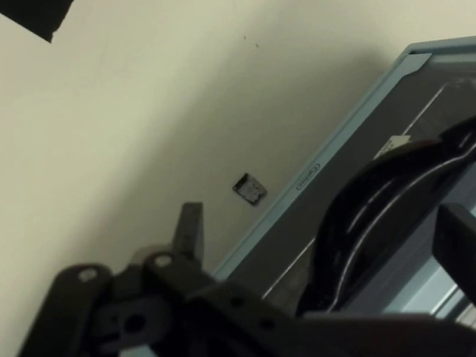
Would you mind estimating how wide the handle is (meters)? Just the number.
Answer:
0.037
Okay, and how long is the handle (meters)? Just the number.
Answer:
0.110
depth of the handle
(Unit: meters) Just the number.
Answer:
0.197
